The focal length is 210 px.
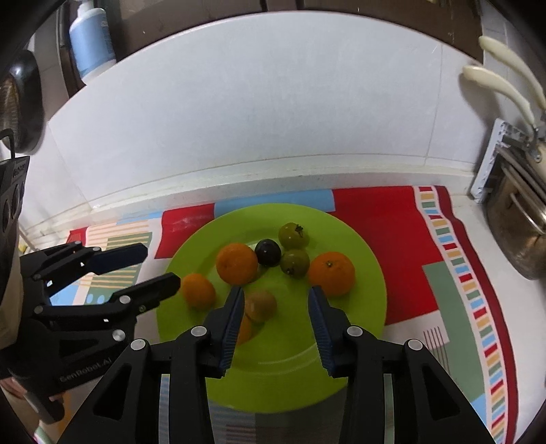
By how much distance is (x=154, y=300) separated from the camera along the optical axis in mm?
113

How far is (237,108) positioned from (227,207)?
0.126 metres

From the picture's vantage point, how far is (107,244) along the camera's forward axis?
27.2 cm

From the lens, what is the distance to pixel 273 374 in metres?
0.137

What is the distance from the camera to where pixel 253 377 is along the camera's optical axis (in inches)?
5.33

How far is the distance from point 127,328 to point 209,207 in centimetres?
20.4

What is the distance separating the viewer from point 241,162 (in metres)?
0.255

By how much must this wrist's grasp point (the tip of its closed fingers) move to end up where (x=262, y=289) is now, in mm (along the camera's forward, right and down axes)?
(68, -14, 16)

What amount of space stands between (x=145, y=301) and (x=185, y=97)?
0.212 m

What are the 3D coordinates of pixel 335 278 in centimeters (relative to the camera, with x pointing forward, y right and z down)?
(16.3, 4.8, 3.5)

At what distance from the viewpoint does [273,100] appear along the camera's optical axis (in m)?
0.197

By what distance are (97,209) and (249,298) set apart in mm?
341

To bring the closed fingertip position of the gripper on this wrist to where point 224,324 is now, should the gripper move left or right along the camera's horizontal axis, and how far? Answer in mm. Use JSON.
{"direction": "left", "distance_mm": 23}

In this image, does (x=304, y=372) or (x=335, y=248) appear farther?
(x=335, y=248)

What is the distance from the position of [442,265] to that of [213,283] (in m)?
0.261

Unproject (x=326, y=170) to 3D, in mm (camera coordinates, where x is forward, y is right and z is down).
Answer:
(254, 64, -82)

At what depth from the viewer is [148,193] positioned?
10.78 inches

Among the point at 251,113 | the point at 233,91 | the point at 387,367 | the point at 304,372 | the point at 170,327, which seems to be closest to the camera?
the point at 387,367

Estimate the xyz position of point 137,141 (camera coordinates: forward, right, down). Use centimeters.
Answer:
(21.4, -18.4, -12.3)

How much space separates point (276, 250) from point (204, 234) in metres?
0.091

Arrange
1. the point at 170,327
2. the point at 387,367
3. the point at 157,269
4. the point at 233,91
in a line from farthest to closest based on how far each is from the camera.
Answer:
1. the point at 157,269
2. the point at 233,91
3. the point at 170,327
4. the point at 387,367

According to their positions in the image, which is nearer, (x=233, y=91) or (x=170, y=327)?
(x=170, y=327)

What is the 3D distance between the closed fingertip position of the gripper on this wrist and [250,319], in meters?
0.060

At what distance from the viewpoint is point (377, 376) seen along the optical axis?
0.051m

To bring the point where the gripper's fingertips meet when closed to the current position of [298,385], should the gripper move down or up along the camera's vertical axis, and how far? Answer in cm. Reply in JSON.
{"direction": "down", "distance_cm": 7.5}

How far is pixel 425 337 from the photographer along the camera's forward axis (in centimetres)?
14.2

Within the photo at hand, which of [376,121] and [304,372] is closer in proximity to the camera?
[304,372]
